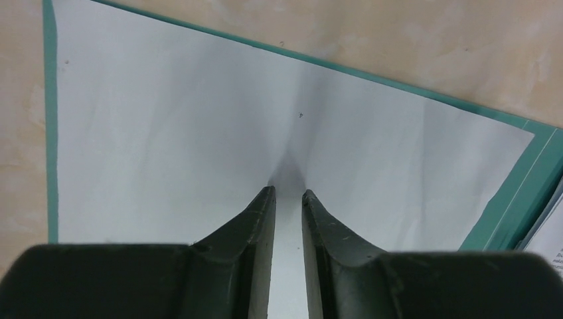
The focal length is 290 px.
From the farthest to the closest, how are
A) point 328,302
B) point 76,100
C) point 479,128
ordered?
point 479,128 → point 76,100 → point 328,302

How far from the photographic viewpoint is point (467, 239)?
176mm

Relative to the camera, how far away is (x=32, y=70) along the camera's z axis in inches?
4.66

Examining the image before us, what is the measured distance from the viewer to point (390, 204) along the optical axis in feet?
0.529

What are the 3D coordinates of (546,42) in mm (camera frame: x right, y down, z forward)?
(127, -57, 138)

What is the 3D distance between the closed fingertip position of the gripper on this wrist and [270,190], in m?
0.013

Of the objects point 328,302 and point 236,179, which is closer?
point 328,302

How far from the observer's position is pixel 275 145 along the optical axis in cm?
14.2

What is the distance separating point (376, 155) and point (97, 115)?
0.135 meters

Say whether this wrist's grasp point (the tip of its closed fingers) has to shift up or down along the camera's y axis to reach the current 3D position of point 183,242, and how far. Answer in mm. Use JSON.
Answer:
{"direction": "down", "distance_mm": 26}

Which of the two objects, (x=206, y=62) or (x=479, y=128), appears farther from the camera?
(x=479, y=128)

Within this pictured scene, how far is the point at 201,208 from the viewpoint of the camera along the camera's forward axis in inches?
5.90

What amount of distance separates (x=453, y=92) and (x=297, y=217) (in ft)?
0.337

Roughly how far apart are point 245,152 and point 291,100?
0.110 feet

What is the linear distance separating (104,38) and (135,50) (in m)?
0.013

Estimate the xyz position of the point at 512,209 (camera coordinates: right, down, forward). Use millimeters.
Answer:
(137, 30, 173)

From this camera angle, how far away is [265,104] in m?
0.134

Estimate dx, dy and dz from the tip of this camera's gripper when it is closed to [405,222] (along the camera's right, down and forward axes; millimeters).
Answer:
(69, 17, 17)

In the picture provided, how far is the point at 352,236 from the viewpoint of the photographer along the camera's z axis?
8.6 centimetres

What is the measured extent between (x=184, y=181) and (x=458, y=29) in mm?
149

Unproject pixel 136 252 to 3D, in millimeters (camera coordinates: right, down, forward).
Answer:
(-17, 11, 33)

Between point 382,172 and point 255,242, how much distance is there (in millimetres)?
97

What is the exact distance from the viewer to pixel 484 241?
179mm

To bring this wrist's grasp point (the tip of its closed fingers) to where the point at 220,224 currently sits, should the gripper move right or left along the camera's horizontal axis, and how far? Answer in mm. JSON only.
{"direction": "left", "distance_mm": 35}

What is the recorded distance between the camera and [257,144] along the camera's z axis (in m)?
0.141

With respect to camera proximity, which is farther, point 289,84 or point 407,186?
point 407,186

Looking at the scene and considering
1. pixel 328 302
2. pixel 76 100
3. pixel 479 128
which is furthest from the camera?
pixel 479 128
